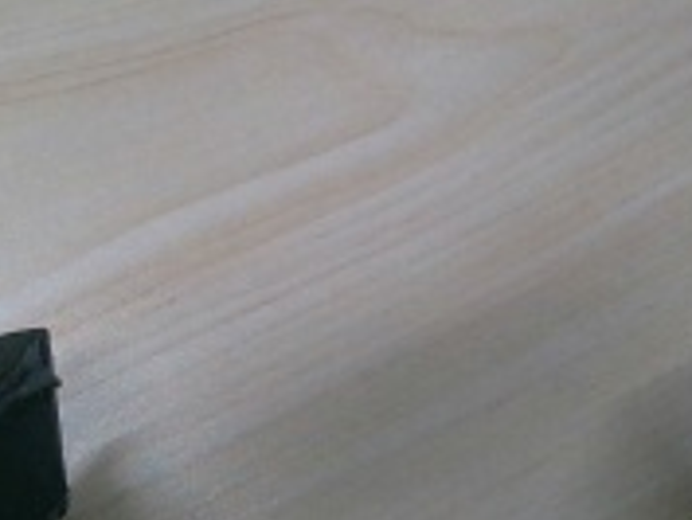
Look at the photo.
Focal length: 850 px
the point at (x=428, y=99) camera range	14.3 centimeters
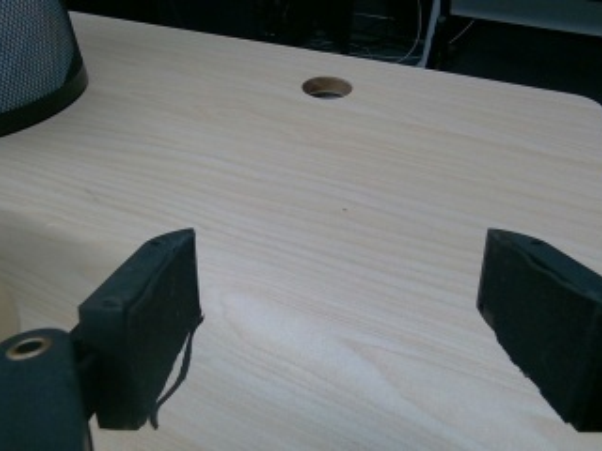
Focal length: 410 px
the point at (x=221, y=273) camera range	23.3 centimeters
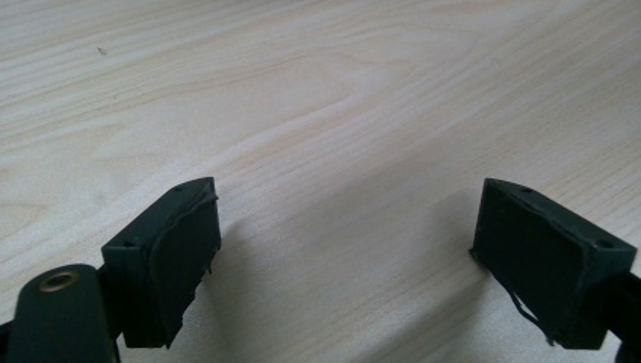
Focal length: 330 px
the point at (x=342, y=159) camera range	12.4 centimeters
